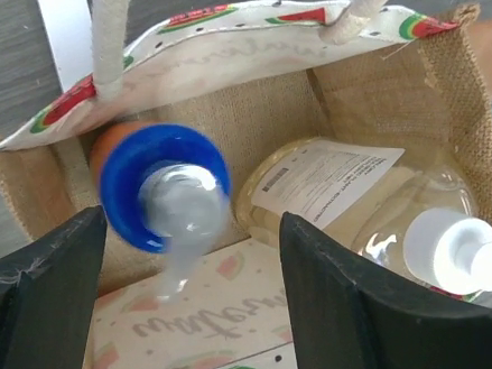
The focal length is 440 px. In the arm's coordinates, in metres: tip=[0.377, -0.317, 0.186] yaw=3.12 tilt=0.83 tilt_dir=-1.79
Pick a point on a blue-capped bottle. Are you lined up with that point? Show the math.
Blue-capped bottle: at (164, 182)
Where the gripper would land if lowered vertically: (181, 209)
Error right in the image ~ -0.005 m
Error up in the image ~ 0.010 m
Image right, in the arm's axes = (cos(yaw), sin(yaw)) = (cos(3.12), sin(3.12)) = (-1.000, 0.022)
Image up, in the arm's axes = (-sin(yaw), cos(yaw)) = (-0.022, -1.000)
Move = error right * image right + error up * image up = -0.005 * (-1.000, 0.022) + 0.010 * (-0.022, -1.000) = (0.005, -0.010) m
Target = tip + move = (0.377, -0.317) + (0.005, -0.010) = (0.382, -0.327) m
Length of the move = sqrt(0.005**2 + (-0.010)**2) = 0.011 m
Lined up (within 0.02 m)? 0.011 < 0.02, so yes
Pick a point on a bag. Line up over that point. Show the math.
Bag: at (399, 109)
Where the gripper would land if lowered vertically: (181, 209)
Error right in the image ~ 0.136 m
Error up in the image ~ 0.045 m
Image right, in the arm's axes = (cos(yaw), sin(yaw)) = (cos(3.12), sin(3.12)) = (-1.000, 0.022)
Image up, in the arm's axes = (-sin(yaw), cos(yaw)) = (-0.022, -1.000)
Move = error right * image right + error up * image up = 0.136 * (-1.000, 0.022) + 0.045 * (-0.022, -1.000) = (-0.137, -0.042) m
Target = tip + move = (0.377, -0.317) + (-0.137, -0.042) = (0.240, -0.359) m
Length of the move = sqrt((-0.137)**2 + (-0.042)**2) = 0.143 m
Lined up to begin with (within 0.02 m)? 0.143 >= 0.02, so no
